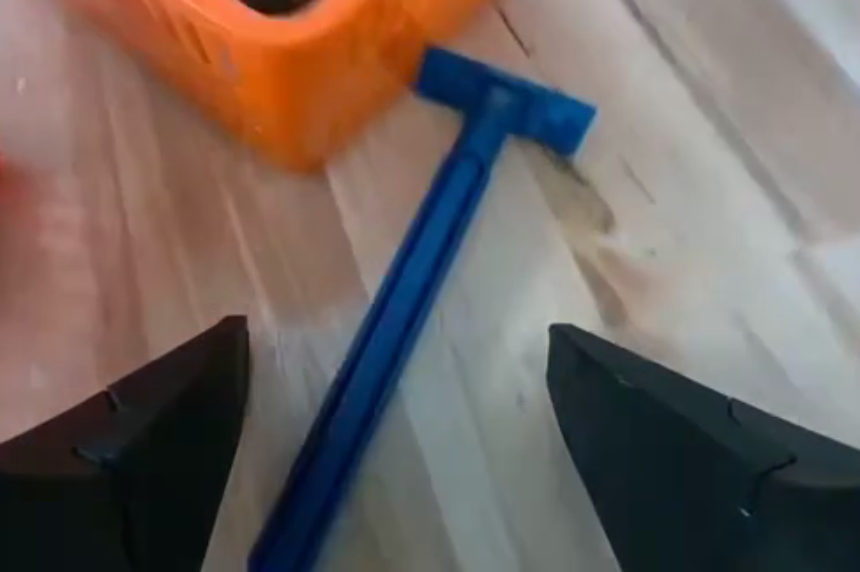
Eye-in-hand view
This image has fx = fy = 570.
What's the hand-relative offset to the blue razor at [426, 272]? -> 0.4 cm right; 1.6 cm up; 0.3 cm forward
